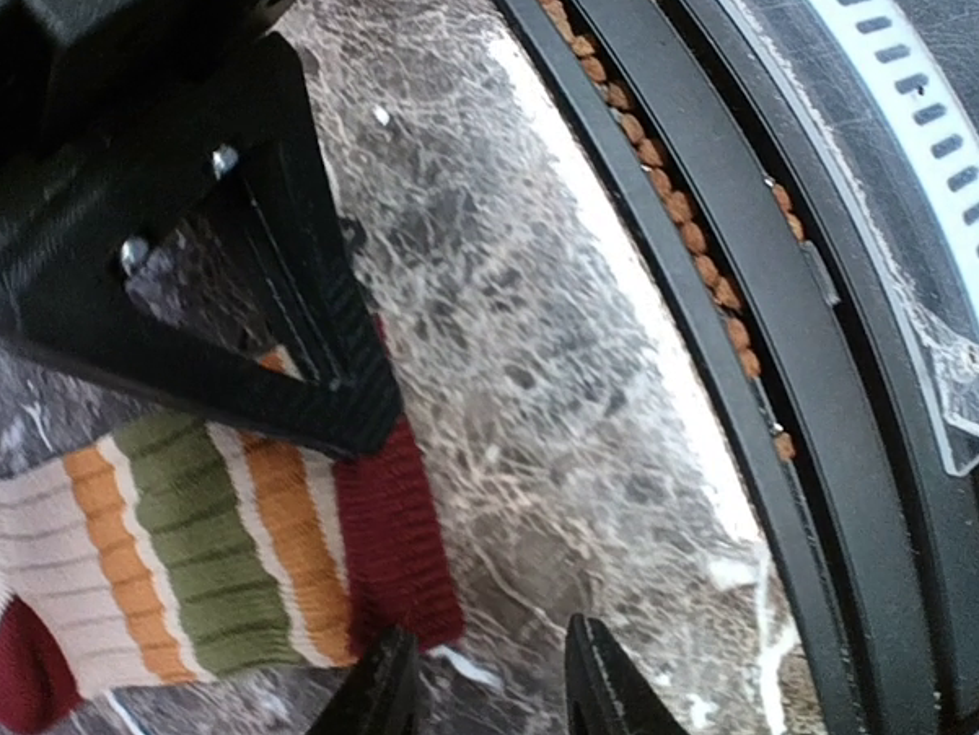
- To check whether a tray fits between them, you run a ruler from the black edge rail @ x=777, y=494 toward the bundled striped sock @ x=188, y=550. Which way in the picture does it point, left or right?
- left
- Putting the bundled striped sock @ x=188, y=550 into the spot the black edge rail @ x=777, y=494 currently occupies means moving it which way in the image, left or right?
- right
